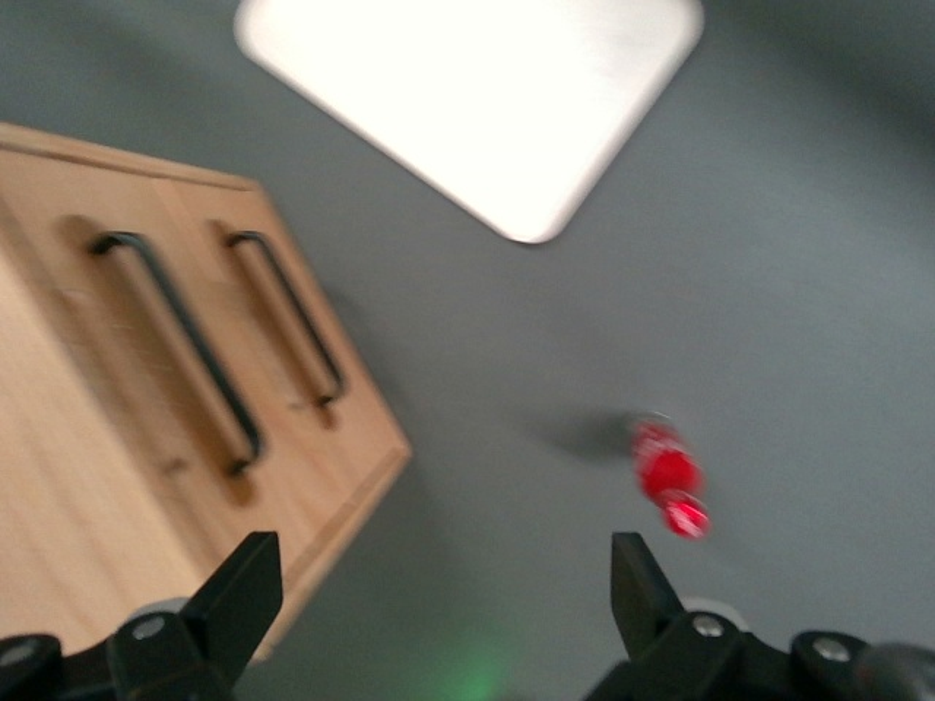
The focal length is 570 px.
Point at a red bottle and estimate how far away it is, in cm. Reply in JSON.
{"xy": [669, 475], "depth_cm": 47.6}
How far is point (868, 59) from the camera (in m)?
0.500
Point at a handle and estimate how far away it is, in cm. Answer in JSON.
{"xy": [111, 240], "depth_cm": 33.4}
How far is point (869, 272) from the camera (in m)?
0.536
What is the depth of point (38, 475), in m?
0.303
